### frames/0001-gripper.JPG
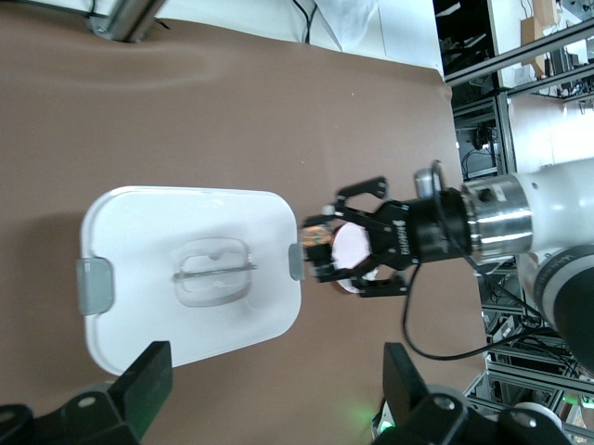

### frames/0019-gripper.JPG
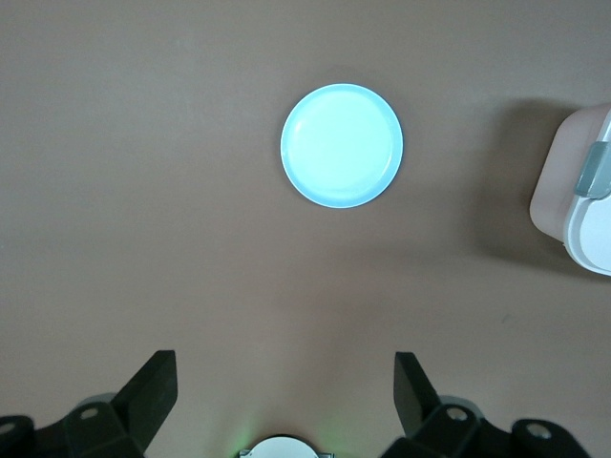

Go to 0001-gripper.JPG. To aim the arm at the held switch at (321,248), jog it 4cm to the right and 1cm up.
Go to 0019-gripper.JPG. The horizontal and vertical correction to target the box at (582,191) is 34cm to the right and 9cm up.
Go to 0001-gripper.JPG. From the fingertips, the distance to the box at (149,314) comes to 34cm.
